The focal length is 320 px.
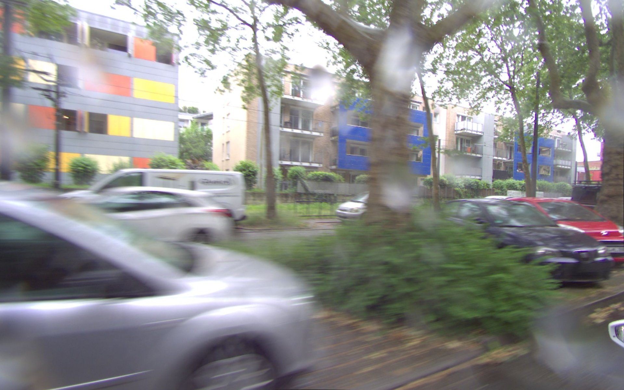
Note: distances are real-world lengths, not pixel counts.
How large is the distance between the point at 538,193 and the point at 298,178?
120ft

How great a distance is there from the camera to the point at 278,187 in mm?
25404

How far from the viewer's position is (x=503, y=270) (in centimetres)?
382

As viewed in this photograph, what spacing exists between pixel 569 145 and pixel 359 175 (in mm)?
44449

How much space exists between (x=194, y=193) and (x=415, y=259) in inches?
313

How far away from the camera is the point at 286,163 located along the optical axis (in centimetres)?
2796

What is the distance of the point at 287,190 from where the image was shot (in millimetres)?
24887

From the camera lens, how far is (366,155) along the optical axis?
34.6 m

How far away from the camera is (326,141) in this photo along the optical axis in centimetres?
3181

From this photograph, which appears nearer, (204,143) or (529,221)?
(529,221)

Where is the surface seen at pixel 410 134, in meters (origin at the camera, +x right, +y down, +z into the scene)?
(11.48, -7.18, 38.04)

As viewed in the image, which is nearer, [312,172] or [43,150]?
[43,150]

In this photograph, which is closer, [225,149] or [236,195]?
[236,195]

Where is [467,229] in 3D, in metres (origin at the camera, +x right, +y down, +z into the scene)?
(2.24, 0.45, 4.67)

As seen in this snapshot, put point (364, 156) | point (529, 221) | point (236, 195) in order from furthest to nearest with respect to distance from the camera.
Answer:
1. point (364, 156)
2. point (236, 195)
3. point (529, 221)

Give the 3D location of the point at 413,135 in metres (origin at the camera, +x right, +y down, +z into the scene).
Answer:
(11.76, -7.07, 38.08)

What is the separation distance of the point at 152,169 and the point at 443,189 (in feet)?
89.1

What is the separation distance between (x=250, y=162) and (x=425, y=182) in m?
18.2

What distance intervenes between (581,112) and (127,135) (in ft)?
83.9

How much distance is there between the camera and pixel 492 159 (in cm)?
4616

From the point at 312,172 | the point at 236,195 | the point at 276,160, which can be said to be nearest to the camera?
the point at 236,195

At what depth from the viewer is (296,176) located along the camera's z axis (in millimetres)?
25029

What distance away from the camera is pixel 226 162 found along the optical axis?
32.7 m
